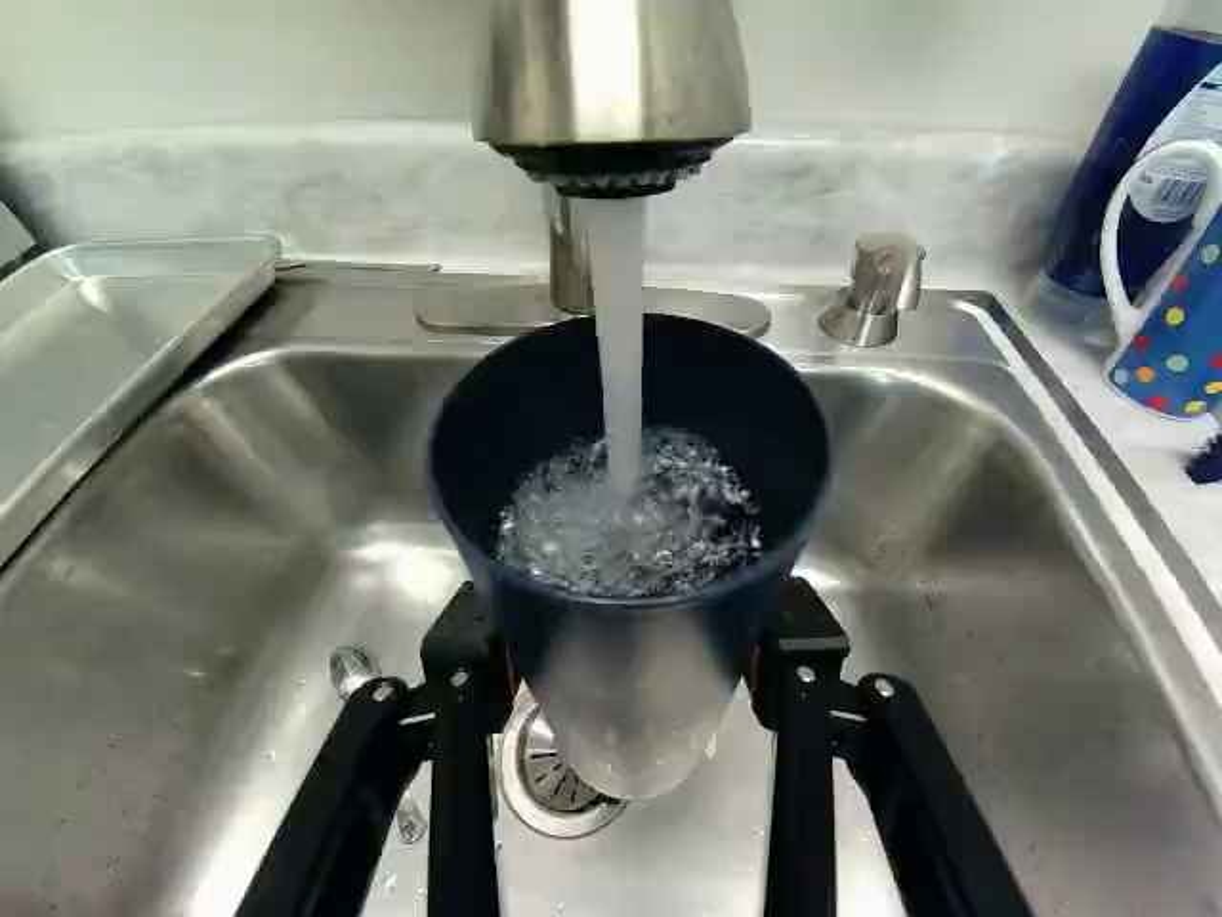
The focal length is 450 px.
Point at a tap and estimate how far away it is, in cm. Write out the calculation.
Location: (884, 287)
Edges: (852, 278), (915, 309)
Size in pixels = sqrt((915 - 852)^2 + (309 - 278)^2) = 70 px
Actual size: about 4.5 cm
Distance = focal length * actual size / size in pixels = 450 * 4.5 / 70 = 28.9 cm
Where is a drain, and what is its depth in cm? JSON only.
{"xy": [545, 791], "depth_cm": 33.3}
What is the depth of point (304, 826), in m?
0.087
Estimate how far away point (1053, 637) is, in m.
0.218
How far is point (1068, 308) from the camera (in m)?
0.309
